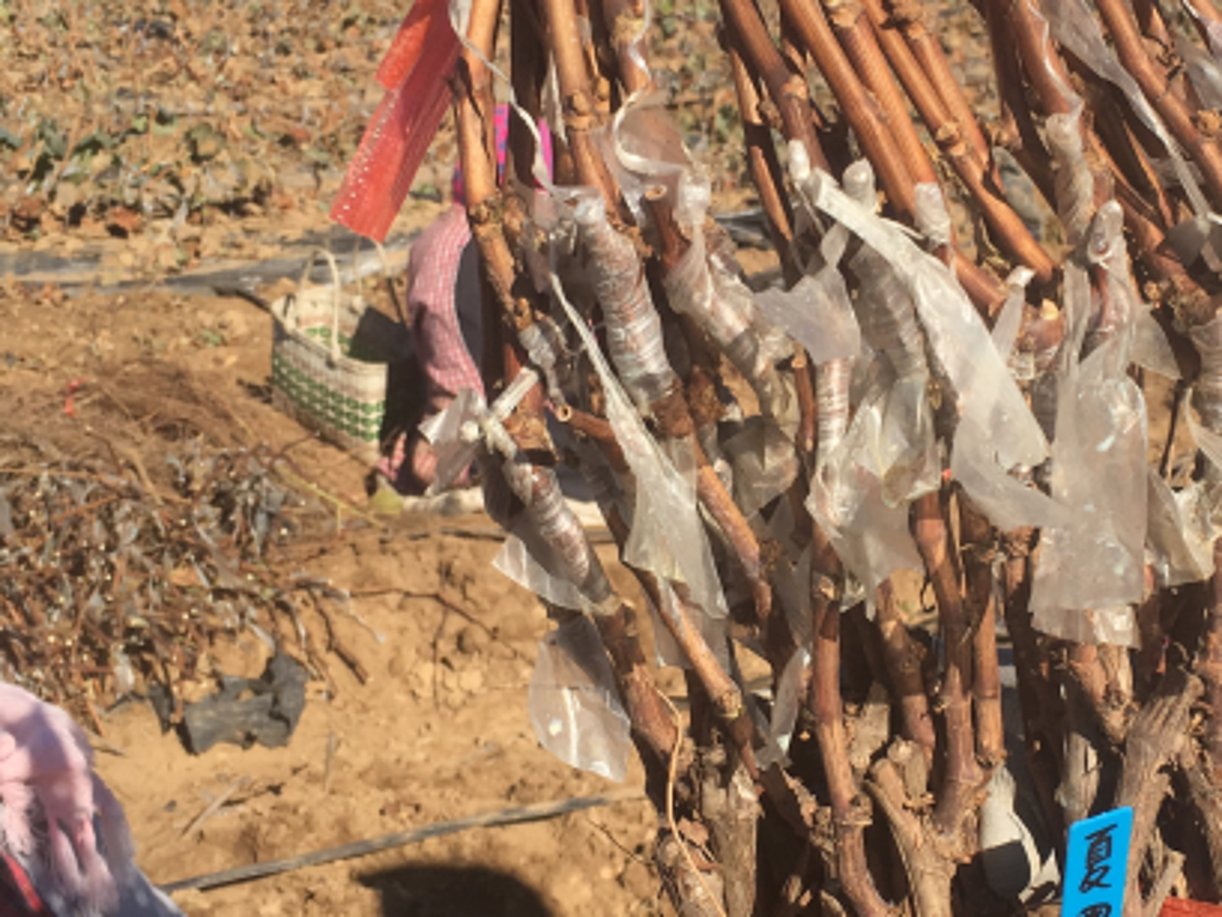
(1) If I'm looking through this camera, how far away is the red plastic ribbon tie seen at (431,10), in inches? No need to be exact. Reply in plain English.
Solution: The z-distance from the camera to the red plastic ribbon tie seen at (431,10) is 25 inches.
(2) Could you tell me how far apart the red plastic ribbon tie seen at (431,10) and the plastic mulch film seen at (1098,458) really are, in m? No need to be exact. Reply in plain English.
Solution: Taking depth into account, the red plastic ribbon tie seen at (431,10) and the plastic mulch film seen at (1098,458) are 0.25 metres apart.
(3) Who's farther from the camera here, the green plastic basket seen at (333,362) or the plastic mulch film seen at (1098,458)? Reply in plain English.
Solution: Of the green plastic basket seen at (333,362) and the plastic mulch film seen at (1098,458), the one with the larger depth is the green plastic basket.
